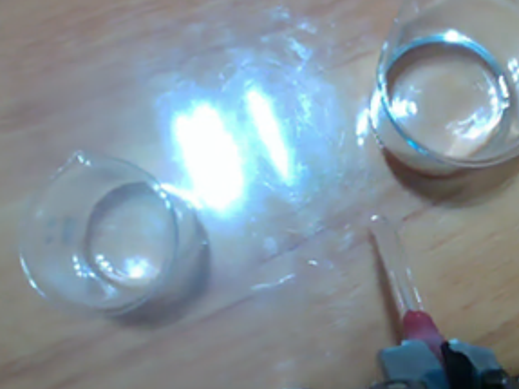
Could a parallel gripper set to 20 centimeters close around the liquid at x=447, y=100? Reply YES or NO.
=> YES
The liquid at x=447, y=100 is how far from the camera?
=> Depth: 45.1 centimeters.
